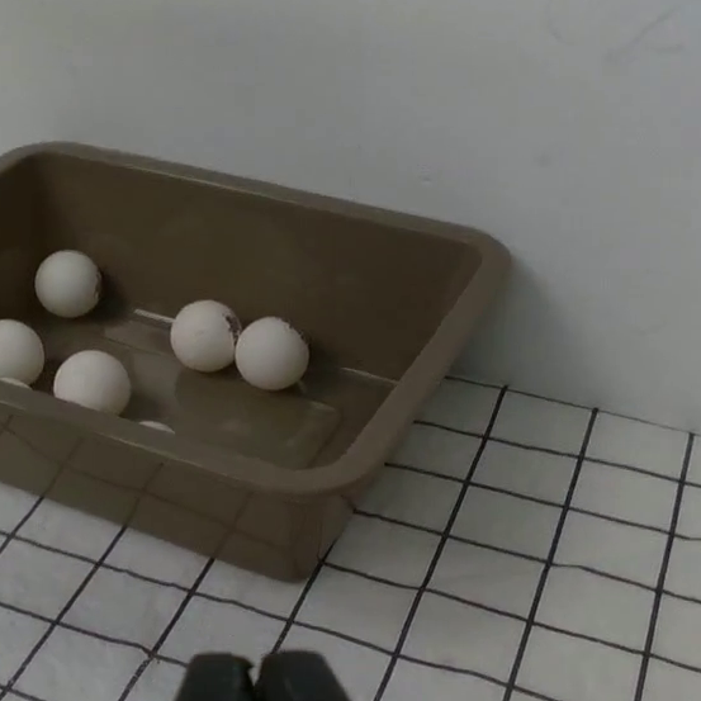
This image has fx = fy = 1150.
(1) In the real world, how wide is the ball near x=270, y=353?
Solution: 4.1 cm.
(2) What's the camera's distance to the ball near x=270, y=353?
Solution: 62.7 cm.
